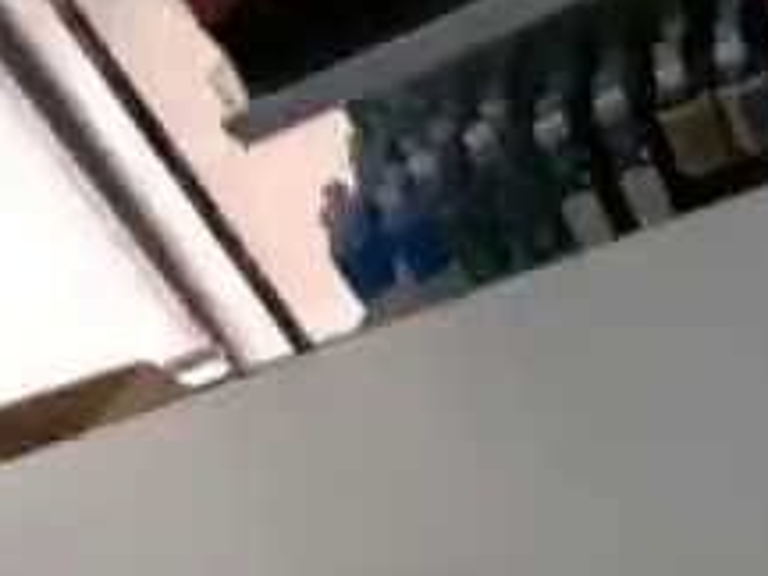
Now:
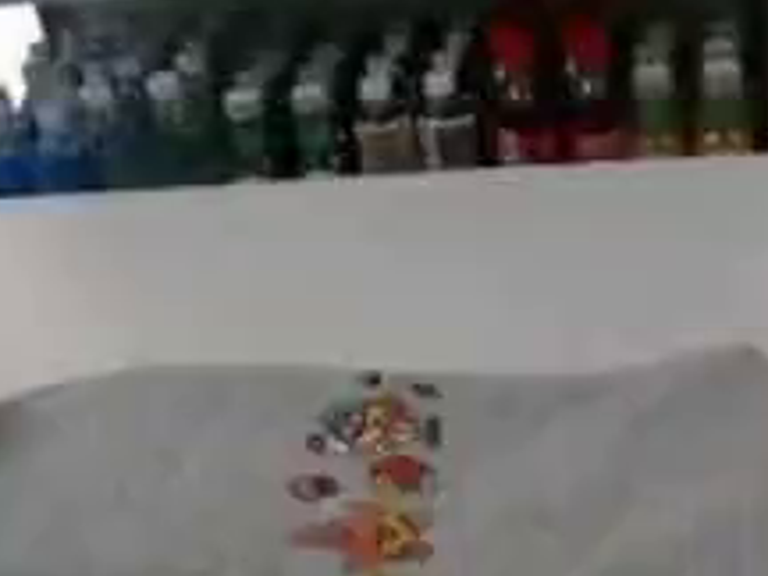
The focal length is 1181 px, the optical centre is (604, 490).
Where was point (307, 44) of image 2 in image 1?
[593, 54]
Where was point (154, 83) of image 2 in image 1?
[469, 135]
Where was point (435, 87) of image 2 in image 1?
[725, 54]
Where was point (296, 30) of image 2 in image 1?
[578, 44]
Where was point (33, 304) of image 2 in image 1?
[548, 381]
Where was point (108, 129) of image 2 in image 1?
[437, 192]
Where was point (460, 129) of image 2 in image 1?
[759, 90]
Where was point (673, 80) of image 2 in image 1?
out of view
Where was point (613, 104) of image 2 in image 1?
out of view
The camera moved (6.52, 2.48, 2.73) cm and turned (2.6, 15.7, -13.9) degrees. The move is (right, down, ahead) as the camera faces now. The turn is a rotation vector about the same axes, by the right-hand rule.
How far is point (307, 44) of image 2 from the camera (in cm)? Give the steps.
Same point in image 1: (593, 54)
Lens distortion: small
Without the rotation = (593, 54) rotated by (-2.6, -15.7, 13.9) degrees = (369, 73)
Shift in x = 369 - 307 = 62 px
Pixels from centre = 369 - 604 = -235 px
Depth = (focal length × move right - pixels from centre × move ahead) / shift = (1181 × 6.52 - (-235) × 2.73) / 62 = (7700.12 - (-641.55)) / 62 = 8341.67 / 62 = 134.5 cm
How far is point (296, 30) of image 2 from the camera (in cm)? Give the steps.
Same point in image 1: (578, 44)
Lens distortion: small
Without the rotation = (578, 44) rotated by (-2.6, -15.7, 13.9) degrees = (356, 58)
Shift in x = 356 - 296 = 60 px
Pixels from centre = 356 - 604 = -248 px
Depth = (focal length × move right - pixels from centre × move ahead) / shift = (1181 × 6.52 - (-248) × 2.73) / 60 = (7700.12 - (-677.04)) / 60 = 8377.16 / 60 = 139.6 cm
